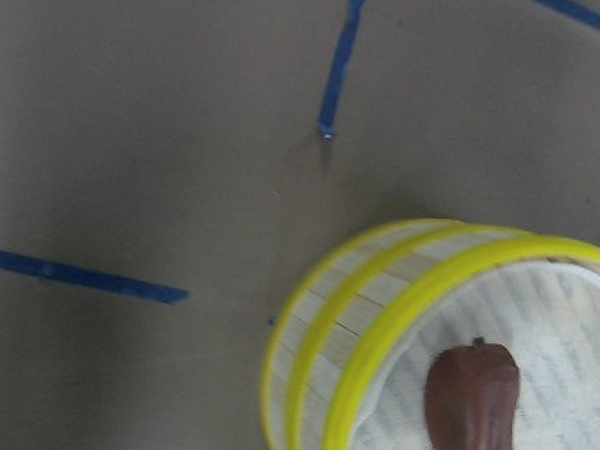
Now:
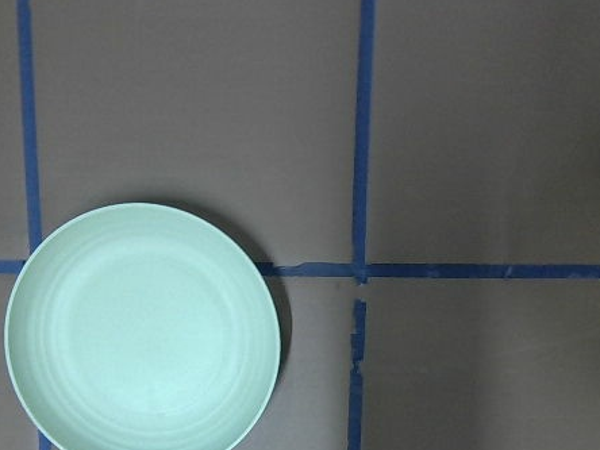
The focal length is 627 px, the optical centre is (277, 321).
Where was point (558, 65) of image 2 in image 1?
[145, 22]
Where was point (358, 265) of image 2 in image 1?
out of view
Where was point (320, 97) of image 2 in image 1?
out of view
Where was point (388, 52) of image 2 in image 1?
out of view
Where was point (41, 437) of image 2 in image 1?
out of view
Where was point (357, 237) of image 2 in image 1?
out of view
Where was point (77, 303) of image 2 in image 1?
out of view
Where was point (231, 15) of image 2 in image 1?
out of view
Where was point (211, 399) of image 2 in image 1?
out of view
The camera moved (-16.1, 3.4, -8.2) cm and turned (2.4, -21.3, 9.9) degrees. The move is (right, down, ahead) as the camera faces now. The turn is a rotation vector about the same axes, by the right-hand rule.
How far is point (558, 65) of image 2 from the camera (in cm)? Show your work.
Same point in image 1: (145, 22)
Lens distortion: small
Without the rotation = (145, 22) rotated by (-2.4, 21.3, -9.9) degrees = (334, 66)
Disparity in x = 334 - 558 = -224 px
Pixels from centre = 334 - 277 = 57 px
Depth = (focal length * move right - pixels from centre * move ahead) / disparity = (627 * (-16.1) - 57 * (-8.2)) / (-224) = (-10094.7 - (-467.4)) / (-224) = -9627.3 / (-224) = 43.0 cm
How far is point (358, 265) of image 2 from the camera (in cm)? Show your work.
Same point in image 1: out of view, so can't triangulate
Depth ~ 45.7 cm
